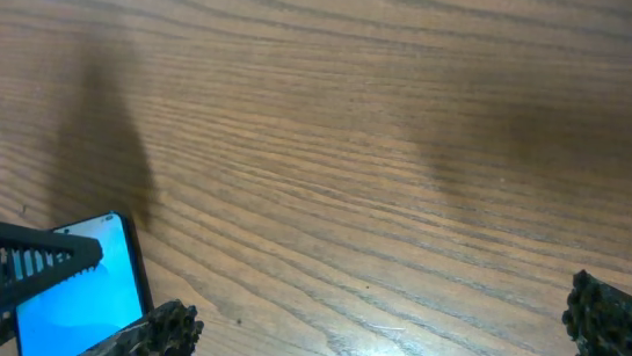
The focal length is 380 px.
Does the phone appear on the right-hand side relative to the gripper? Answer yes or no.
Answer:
no
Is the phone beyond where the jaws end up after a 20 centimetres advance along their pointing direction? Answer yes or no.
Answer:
no
